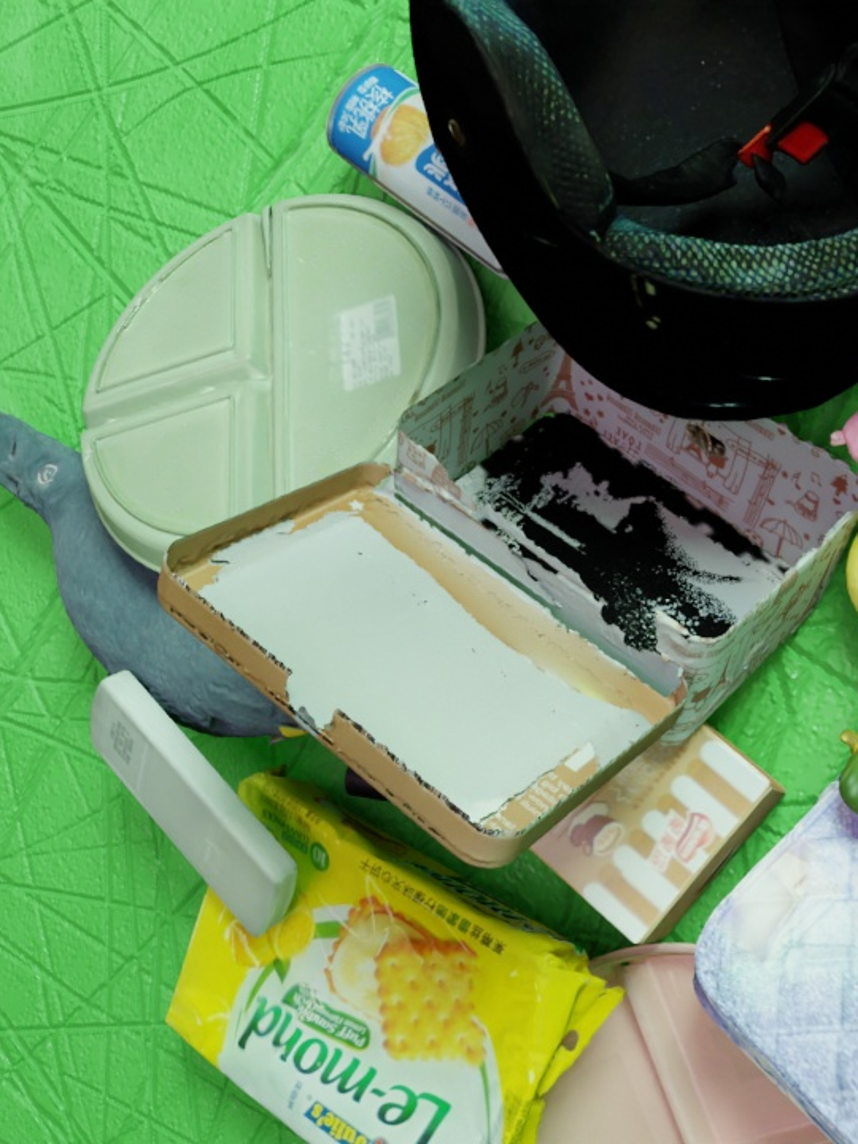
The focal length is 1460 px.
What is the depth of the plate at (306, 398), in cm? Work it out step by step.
Edge pixels: (81, 459), (470, 267)
Actual size parallel to the image plane ≈ 21.9 cm
Apparent size = √((470 - 81)² + (459 - 267)²) = 434 px
Depth = focal length · actual size / apparent size = 1460 · 21.9 / 434 = 73.7 cm
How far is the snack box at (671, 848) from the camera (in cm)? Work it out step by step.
Edge pixels: (734, 746), (588, 904)
Actual size parallel to the image plane ≈ 10.0 cm
Apparent size = √((734 - 588)² + (904 - 746)²) = 215 px
Depth = focal length · actual size / apparent size = 1460 · 10.0 / 215 = 67.9 cm
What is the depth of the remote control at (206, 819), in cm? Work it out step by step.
Edge pixels: (95, 692), (285, 913)
Actual size parallel to the image plane ≈ 14.8 cm
Apparent size = √((285 - 95)² + (913 - 692)²) = 291 px
Depth = focal length · actual size / apparent size = 1460 · 14.8 / 291 = 74.3 cm
